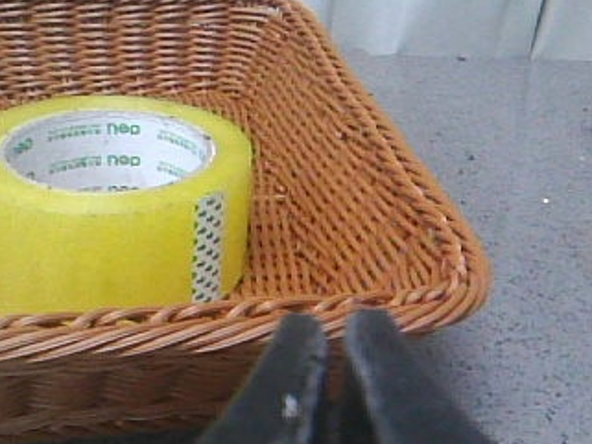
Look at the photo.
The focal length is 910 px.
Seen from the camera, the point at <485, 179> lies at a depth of 50.5 cm.
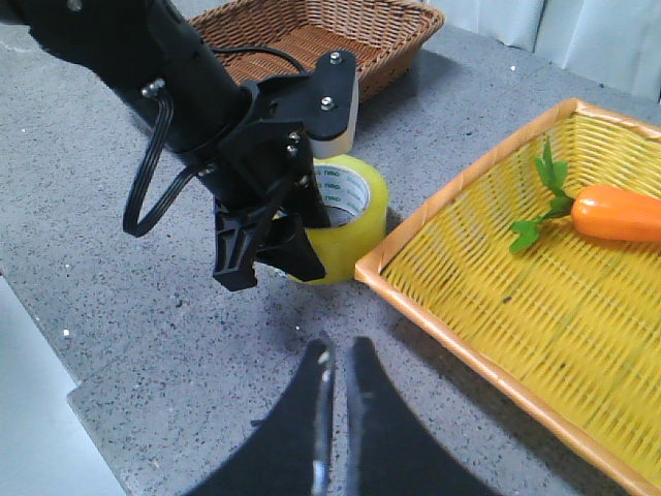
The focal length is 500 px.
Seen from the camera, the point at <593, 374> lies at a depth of 33.5 cm.
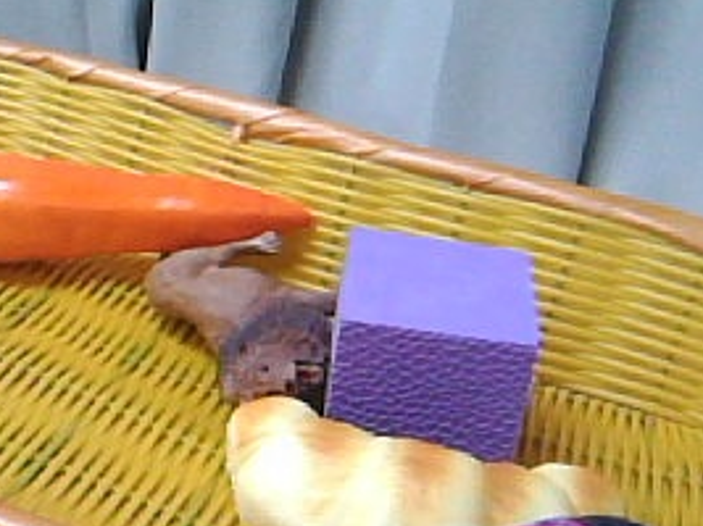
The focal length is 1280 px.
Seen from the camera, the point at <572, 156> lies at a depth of 67.3 cm.
